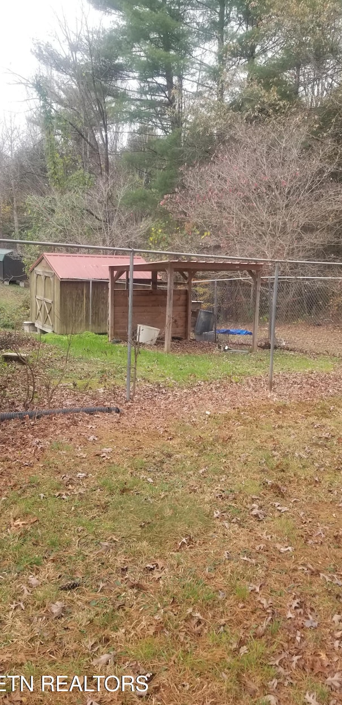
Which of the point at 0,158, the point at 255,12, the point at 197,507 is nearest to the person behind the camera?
the point at 197,507

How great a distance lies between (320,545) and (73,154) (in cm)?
2605

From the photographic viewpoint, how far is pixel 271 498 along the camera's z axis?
4.25 m

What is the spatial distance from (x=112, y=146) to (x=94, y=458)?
82.2ft

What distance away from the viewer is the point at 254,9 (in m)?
18.6

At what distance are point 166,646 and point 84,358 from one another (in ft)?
29.0

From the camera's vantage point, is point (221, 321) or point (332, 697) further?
point (221, 321)

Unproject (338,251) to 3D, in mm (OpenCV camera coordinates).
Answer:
(6572, -3954, 18789)

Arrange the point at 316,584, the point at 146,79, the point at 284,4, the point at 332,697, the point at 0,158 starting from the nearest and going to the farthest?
the point at 332,697 < the point at 316,584 < the point at 284,4 < the point at 146,79 < the point at 0,158

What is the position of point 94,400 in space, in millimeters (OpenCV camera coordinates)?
(-1151, 710, 7205)

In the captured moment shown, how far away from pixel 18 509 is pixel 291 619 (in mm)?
2200

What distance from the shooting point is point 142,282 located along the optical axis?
1761 centimetres

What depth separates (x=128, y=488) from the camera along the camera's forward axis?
4.28 meters

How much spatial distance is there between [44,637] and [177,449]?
2888 millimetres

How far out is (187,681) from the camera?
233cm

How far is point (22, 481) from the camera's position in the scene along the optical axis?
171 inches

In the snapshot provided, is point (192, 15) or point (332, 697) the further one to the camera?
point (192, 15)

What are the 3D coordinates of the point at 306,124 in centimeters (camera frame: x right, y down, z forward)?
(471, -788, 1653)

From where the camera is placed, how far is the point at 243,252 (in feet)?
53.2

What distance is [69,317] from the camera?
52.4ft

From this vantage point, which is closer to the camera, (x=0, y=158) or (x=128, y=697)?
(x=128, y=697)

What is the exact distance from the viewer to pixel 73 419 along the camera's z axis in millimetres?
6106

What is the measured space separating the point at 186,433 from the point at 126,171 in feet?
70.2
